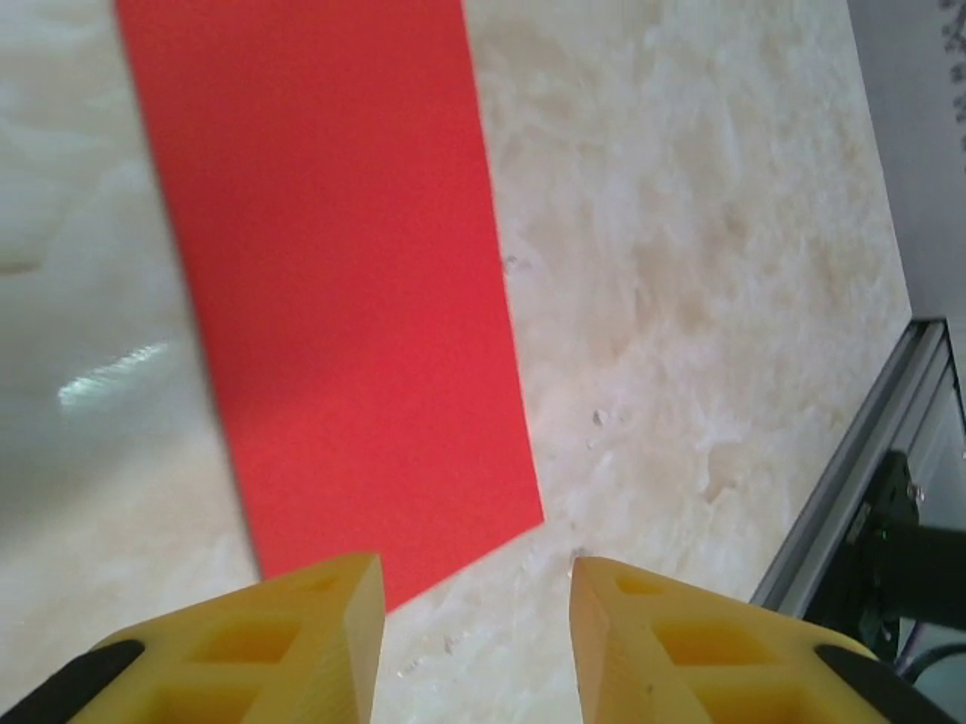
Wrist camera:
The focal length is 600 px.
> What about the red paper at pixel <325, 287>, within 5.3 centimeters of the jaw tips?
No
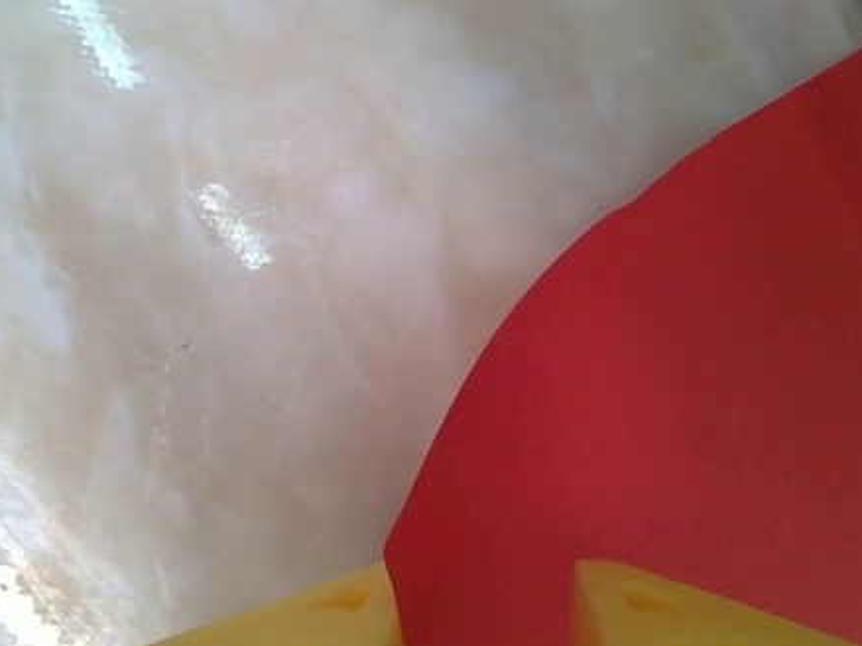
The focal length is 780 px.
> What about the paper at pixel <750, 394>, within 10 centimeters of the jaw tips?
Yes
